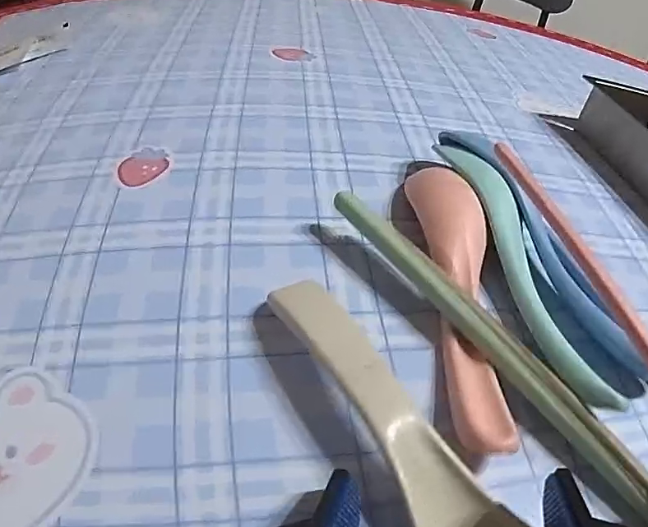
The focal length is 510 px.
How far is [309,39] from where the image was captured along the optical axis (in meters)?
0.36

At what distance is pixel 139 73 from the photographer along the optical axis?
0.29 metres

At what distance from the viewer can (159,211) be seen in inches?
7.81

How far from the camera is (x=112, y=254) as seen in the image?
0.18m

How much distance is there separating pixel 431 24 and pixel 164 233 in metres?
0.37

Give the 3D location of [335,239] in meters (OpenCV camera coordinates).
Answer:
(0.004, -0.009, 0.196)

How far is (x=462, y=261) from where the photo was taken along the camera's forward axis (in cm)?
17.9

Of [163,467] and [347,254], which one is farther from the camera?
[347,254]

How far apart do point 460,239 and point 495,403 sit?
0.07 m

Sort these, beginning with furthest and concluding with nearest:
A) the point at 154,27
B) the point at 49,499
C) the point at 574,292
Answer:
the point at 154,27 > the point at 574,292 > the point at 49,499

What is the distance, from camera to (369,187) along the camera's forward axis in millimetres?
224

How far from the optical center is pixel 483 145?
21.2 centimetres

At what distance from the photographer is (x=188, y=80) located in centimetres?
28.9

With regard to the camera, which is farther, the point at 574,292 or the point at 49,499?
the point at 574,292

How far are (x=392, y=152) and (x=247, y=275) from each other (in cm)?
11.0

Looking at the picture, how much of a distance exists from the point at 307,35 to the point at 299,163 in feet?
0.62

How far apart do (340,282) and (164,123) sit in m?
0.14

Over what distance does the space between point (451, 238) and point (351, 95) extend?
0.475 ft

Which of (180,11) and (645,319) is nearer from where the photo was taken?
(645,319)

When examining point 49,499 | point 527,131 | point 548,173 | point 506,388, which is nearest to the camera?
point 49,499

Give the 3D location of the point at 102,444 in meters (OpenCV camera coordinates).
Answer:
(-0.065, 0.046, 0.127)

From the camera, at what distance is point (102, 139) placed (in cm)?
23.6

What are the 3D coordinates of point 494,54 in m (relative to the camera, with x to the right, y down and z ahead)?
(0.138, -0.192, 0.408)
